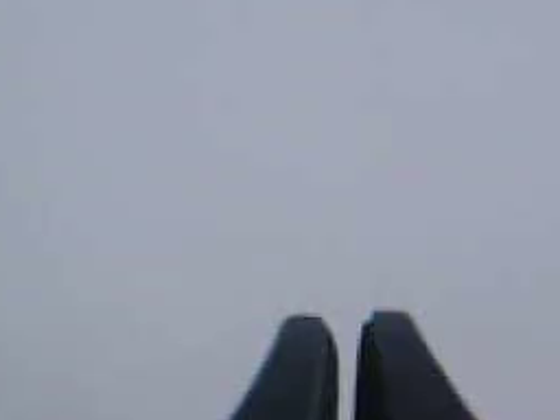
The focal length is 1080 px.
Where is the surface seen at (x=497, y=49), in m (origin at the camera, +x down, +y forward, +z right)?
(-0.081, 0.538, 0.111)

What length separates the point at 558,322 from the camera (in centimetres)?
54.9

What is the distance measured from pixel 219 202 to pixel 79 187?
0.079m

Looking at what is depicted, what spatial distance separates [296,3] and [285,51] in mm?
26

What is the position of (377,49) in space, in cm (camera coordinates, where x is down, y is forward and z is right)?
(-8.3, 55.1, 5.0)

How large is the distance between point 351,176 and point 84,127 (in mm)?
149

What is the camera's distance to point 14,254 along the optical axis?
2.001ft

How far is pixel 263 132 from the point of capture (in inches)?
22.44

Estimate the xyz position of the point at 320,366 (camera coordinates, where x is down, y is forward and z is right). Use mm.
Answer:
(15, 108, 4)

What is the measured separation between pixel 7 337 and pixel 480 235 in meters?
0.265

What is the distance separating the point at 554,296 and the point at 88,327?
0.250 metres

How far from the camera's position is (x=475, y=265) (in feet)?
1.818

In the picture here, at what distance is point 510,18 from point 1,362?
33.4 centimetres

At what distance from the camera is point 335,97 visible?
559 millimetres

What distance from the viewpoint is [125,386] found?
0.603 meters

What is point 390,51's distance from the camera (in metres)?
0.550

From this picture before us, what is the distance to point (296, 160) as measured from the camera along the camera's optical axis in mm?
568

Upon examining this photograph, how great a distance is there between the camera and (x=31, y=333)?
612mm
